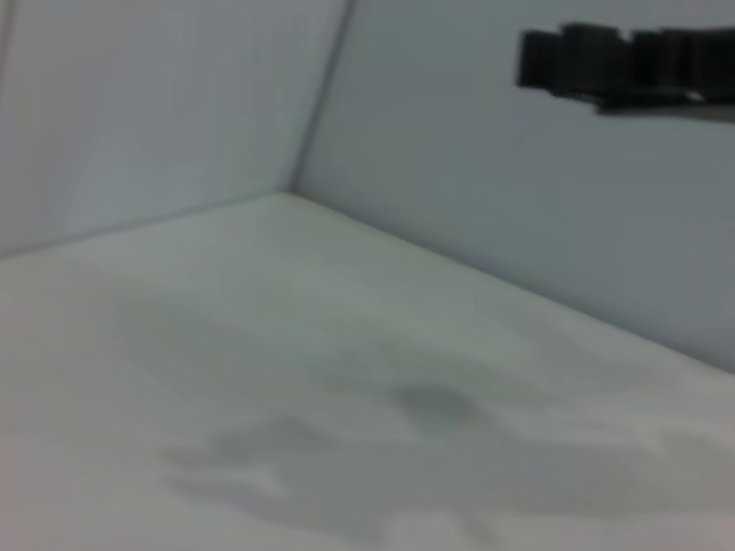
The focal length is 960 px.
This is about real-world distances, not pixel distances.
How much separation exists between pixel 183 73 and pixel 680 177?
466 mm

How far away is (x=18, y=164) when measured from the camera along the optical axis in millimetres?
567

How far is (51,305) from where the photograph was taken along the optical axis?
0.57 meters

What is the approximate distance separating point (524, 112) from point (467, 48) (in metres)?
0.08

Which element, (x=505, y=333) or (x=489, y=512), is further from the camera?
(x=505, y=333)

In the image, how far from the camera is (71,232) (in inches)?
25.53

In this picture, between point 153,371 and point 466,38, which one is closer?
point 153,371

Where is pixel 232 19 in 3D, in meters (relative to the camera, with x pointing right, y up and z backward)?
(-0.103, 0.196, -0.738)

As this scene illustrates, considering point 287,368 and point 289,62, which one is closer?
point 287,368

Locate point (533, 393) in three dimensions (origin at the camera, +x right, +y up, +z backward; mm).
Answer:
(118, -84, -690)

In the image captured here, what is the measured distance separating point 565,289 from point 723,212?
6.09 inches

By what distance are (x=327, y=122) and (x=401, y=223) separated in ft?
0.42

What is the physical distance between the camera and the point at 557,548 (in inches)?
20.06

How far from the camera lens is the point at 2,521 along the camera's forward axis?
37.5 cm

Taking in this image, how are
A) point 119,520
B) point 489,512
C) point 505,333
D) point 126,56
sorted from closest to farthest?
point 119,520 → point 489,512 → point 126,56 → point 505,333

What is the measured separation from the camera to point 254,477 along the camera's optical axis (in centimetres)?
46.8

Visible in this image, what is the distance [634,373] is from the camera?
0.81 meters

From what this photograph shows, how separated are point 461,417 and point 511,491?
79 millimetres

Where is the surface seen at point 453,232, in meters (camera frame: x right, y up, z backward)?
(0.086, 0.043, -0.966)

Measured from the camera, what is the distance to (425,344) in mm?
710

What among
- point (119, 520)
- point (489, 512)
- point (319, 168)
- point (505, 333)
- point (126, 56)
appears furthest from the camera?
point (319, 168)

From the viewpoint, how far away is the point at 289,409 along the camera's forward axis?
1.794 ft

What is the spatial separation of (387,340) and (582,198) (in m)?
0.32
